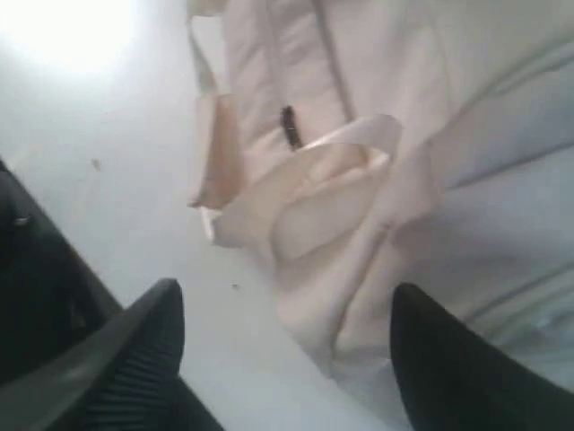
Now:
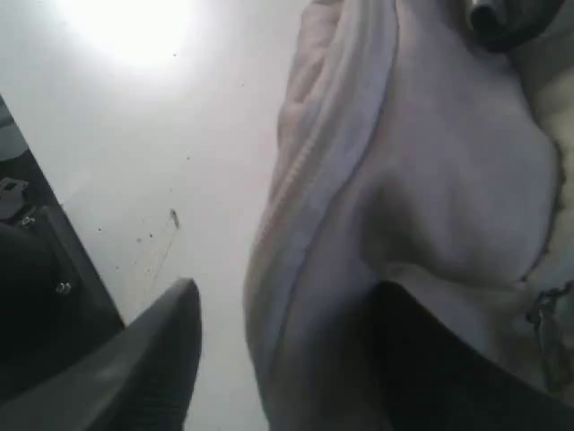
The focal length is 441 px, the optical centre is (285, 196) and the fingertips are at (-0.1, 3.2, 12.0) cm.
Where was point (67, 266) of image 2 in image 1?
[21, 208]
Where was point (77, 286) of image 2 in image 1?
[30, 220]
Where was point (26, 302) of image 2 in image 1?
out of view
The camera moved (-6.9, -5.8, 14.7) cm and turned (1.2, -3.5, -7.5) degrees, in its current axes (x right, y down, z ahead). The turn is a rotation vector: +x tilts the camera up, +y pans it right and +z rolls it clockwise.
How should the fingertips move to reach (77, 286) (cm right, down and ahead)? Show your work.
Same point in image 1: (30, 220)
Lens distortion: small
Without the rotation = (30, 220) rotated by (-1.2, 3.5, 7.5) degrees = (63, 198)
Disparity in y = 198 - 286 = -88 px
Pixels from centre = 198 - 196 = 2 px
Depth = (focal length * move down - pixels from centre * move ahead) / disparity = (441 * (-5.8) - 2 * 14.7) / (-88) = (-2557.8 - 29.4) / (-88) = -2587.2 / (-88) = 29.4 cm
Right of the camera ≈ -13.7 cm
Down from the camera ≈ 5.9 cm
Offset = (right, down, depth) - fingertips = (-13.7, 5.9, 29.4) - (-0.1, 3.2, 12.0) = (-13.6, 2.7, 17.4) cm
Would closing now pinch that exact spot? no
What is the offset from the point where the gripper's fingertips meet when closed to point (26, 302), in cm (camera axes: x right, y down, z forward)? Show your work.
Same point in image 1: out of view, so can't triangulate
Depth ≈ 28.0 cm
Right of the camera ≈ -16.3 cm
Down from the camera ≈ 6.6 cm
Offset = (right, down, depth) - fingertips = (-16.3, 6.6, 28.0) - (-0.1, 3.2, 12.0) = (-16.2, 3.4, 16.0) cm
Would closing now pinch that exact spot? no
